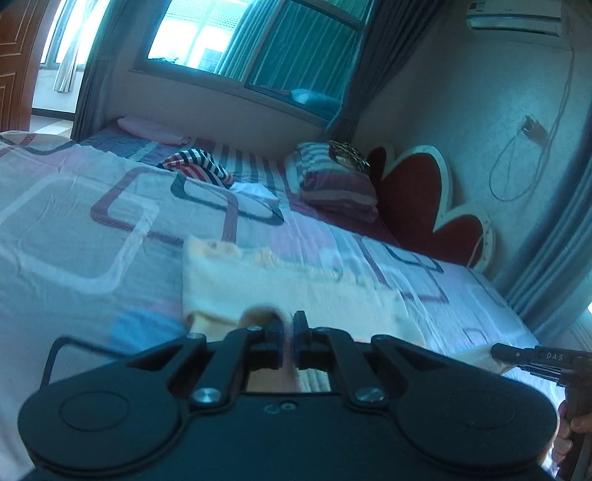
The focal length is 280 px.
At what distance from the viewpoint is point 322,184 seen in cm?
152.1

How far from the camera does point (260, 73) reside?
190.8cm

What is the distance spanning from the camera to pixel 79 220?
1.059ft

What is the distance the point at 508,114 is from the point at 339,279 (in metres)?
1.425

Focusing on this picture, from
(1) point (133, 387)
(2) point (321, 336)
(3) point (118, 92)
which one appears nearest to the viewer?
(1) point (133, 387)

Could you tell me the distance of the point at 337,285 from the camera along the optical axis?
0.473m

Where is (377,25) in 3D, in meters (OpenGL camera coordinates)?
(0.660, 1.697, -1.473)

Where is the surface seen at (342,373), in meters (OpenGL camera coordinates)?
(0.015, -0.034, -0.070)

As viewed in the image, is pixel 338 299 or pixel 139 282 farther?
pixel 338 299

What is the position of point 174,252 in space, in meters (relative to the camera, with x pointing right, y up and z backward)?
(-0.167, -0.002, -0.375)

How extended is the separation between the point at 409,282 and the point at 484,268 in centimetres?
69.1

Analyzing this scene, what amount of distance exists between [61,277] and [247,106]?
1903mm

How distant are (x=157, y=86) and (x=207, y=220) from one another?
5.738ft

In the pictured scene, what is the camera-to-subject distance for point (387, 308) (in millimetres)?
473

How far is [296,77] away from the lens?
2.018m

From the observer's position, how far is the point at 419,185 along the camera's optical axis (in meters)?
1.507

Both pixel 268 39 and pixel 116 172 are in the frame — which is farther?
pixel 268 39

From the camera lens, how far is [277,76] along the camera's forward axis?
199.0 centimetres

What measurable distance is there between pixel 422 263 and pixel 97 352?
2.678 feet

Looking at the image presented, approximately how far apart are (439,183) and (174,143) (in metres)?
1.600

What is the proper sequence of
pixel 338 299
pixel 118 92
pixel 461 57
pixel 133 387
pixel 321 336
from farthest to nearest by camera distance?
pixel 118 92
pixel 461 57
pixel 338 299
pixel 321 336
pixel 133 387

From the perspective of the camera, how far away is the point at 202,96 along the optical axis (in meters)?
1.684
